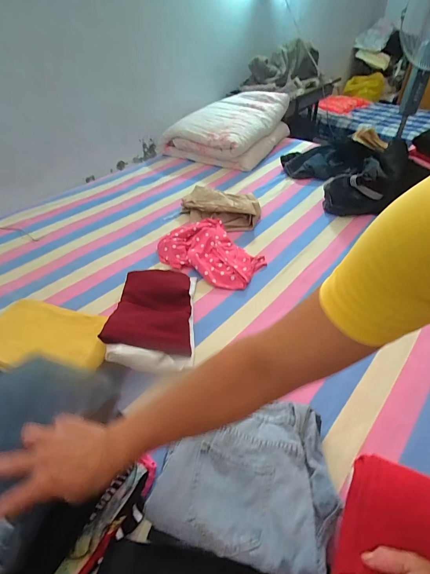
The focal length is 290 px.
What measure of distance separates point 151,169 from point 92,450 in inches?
51.95

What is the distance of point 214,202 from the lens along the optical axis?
1069 millimetres

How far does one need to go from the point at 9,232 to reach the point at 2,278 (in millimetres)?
237

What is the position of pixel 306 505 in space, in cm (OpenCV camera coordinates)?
(12.5, 29.9, 40.3)

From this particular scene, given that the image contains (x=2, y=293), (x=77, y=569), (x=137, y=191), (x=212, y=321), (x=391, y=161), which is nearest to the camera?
(x=77, y=569)

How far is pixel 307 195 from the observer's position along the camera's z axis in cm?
118.7

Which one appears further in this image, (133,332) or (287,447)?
(133,332)

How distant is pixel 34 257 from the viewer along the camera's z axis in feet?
3.213

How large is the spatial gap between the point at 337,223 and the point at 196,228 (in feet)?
1.604

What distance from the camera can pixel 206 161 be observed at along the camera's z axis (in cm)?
143.0

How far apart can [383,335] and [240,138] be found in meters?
1.310

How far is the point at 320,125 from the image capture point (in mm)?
2037

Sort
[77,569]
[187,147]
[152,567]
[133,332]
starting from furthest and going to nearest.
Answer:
[187,147] > [133,332] > [152,567] > [77,569]

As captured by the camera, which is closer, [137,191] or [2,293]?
[2,293]

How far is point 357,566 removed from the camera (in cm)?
34.3

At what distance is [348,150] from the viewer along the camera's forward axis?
1257mm

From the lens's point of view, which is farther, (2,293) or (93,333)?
(2,293)

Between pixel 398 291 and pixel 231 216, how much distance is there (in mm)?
857

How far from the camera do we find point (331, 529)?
0.399m

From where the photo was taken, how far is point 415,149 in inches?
40.47

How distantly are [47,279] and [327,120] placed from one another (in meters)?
2.046

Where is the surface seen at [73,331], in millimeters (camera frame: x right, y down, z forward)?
(-320, 100, 667)

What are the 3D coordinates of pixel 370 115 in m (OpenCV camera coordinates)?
(1.117, -1.227, 2.108)
